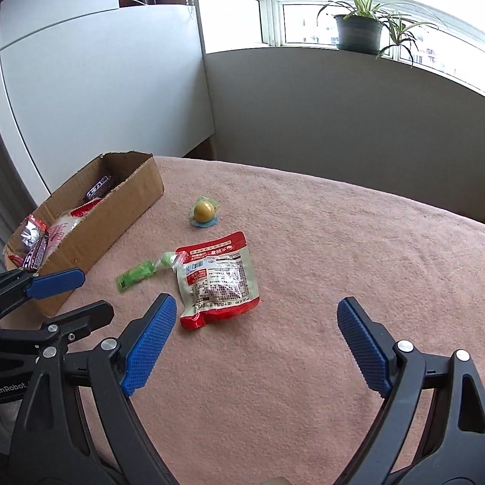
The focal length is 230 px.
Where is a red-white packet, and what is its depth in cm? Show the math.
Location: (217, 282)
Opposite edges: (179, 290), (253, 270)
Span in the image = √((253 - 179)² + (290 - 270)²) = 77 px
True span ≈ 7.2 cm
Distance from the camera = focal length × true span / span in the image = 230 × 7.2 / 77 = 21.5 cm
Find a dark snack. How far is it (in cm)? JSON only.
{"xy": [107, 182], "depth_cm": 33.4}
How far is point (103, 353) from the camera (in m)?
0.06
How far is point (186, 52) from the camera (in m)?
0.52
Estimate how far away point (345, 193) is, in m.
0.29
